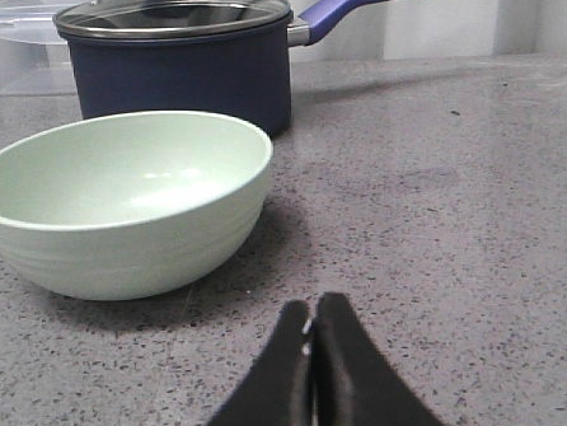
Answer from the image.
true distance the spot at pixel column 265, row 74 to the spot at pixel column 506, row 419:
291 mm.
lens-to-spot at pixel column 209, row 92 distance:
415 mm.
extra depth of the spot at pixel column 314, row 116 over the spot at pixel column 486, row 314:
244 mm.
